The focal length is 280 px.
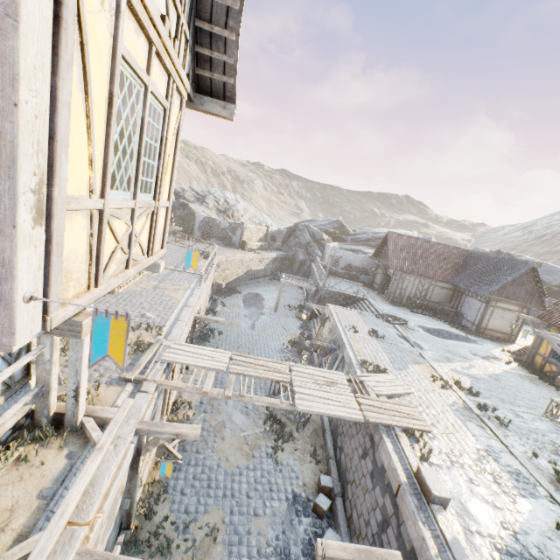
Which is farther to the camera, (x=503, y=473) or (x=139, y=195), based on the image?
(x=503, y=473)

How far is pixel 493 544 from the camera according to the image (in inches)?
222

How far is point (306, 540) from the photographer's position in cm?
796

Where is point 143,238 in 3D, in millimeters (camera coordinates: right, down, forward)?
(-2132, -651, 4387)

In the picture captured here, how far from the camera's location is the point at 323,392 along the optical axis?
891cm

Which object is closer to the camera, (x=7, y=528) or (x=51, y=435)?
(x=7, y=528)

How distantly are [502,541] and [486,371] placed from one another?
10686 mm

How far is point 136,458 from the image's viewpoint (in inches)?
252

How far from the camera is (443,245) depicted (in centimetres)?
2631

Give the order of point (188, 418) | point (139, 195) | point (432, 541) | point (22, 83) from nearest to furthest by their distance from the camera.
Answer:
point (22, 83)
point (139, 195)
point (432, 541)
point (188, 418)

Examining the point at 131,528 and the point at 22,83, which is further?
the point at 131,528

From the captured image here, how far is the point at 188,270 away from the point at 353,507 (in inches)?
630

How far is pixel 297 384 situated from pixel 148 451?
4432mm

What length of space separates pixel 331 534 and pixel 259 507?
2.18 m

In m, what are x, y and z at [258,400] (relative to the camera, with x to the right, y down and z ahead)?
(-0.61, 3.43, 7.98)

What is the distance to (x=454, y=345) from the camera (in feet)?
57.2

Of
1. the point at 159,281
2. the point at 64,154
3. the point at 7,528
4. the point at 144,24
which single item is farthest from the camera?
the point at 159,281

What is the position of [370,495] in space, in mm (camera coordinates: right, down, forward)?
(2509, 5976, 7758)

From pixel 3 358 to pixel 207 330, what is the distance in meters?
13.9

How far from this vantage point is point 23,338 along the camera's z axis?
2.09 m

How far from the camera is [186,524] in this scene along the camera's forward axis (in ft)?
24.6

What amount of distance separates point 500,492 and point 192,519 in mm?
8022

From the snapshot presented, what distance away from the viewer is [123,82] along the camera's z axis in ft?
9.31
